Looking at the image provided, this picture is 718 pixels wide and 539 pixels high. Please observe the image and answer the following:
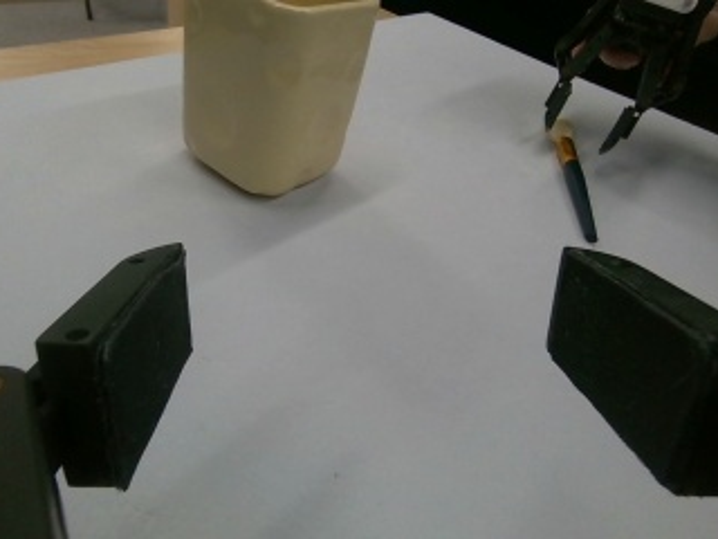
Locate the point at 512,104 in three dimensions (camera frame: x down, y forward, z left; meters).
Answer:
(-0.168, 0.507, -0.155)

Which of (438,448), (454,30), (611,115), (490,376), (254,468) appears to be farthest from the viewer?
(454,30)

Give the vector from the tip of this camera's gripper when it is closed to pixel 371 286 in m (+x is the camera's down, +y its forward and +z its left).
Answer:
(0.007, 0.151, -0.005)

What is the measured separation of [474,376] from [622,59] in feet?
1.160

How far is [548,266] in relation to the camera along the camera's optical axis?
31.8 cm

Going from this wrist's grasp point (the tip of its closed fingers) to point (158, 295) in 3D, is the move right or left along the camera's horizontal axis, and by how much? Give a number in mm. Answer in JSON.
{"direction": "left", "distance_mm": 36}

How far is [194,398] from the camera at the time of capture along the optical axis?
7.42 inches

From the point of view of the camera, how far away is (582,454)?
8.58 inches

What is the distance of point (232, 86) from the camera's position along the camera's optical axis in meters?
0.250

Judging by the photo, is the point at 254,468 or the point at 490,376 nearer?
the point at 254,468

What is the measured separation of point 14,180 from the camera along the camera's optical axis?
0.831 feet

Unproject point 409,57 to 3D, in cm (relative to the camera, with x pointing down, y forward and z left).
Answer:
(-23.3, 54.0, -5.4)

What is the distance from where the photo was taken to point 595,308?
92 mm

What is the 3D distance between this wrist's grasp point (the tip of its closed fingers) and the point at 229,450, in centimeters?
10.5

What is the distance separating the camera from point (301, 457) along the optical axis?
0.183 meters

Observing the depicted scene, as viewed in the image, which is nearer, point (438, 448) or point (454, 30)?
point (438, 448)

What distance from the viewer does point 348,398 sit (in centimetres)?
20.8

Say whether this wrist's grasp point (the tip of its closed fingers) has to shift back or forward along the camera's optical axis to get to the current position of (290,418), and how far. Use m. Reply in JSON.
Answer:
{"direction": "forward", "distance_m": 0.081}

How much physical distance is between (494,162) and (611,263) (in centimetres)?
32.8

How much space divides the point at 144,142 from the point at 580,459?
11.88 inches

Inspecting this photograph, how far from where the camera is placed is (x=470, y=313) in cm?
26.7

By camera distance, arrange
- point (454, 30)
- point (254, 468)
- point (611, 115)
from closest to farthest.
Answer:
point (254, 468), point (611, 115), point (454, 30)

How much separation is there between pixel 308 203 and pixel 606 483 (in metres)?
0.209

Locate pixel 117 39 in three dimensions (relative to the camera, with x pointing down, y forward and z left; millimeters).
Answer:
(-226, 459, 237)

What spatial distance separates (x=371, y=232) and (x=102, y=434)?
240 millimetres

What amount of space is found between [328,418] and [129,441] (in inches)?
5.28

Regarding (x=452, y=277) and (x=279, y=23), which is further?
(x=452, y=277)
